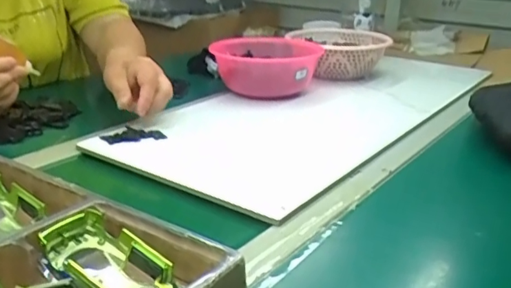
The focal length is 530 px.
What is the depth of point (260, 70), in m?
0.874
